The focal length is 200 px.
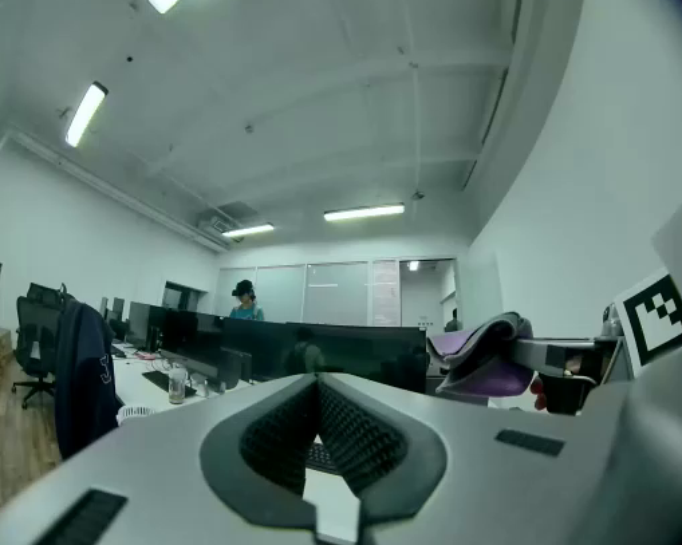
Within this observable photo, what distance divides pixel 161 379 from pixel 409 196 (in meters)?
4.352

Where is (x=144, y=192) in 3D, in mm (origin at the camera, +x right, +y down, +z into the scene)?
(-3676, -1568, 2674)

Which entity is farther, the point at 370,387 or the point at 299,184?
the point at 299,184

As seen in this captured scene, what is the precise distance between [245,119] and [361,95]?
149.6 centimetres

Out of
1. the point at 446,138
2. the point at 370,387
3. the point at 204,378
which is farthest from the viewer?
the point at 446,138

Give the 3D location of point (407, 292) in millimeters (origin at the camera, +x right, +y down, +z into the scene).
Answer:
(1240, 368, 3700)

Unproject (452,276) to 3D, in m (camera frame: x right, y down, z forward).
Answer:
(2.041, 0.070, 3.548)

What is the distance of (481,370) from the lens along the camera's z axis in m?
0.178

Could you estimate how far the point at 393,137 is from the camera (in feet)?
8.673

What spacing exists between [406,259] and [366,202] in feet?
4.608

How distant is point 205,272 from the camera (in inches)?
178.75

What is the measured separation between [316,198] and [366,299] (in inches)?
86.72

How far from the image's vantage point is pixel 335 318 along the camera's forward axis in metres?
3.684

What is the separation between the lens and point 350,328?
887 mm

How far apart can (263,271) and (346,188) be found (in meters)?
2.501

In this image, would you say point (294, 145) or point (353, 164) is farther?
point (353, 164)

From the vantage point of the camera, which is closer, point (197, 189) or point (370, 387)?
point (370, 387)

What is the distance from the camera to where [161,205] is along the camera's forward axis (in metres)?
3.102

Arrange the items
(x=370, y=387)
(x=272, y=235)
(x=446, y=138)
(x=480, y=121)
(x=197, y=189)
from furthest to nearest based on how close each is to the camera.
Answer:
(x=272, y=235) > (x=197, y=189) > (x=446, y=138) > (x=480, y=121) > (x=370, y=387)

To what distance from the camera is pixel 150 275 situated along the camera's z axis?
3086 millimetres

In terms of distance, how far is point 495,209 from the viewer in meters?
2.513

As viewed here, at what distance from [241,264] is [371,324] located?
328.7 cm

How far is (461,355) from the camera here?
0.178 metres
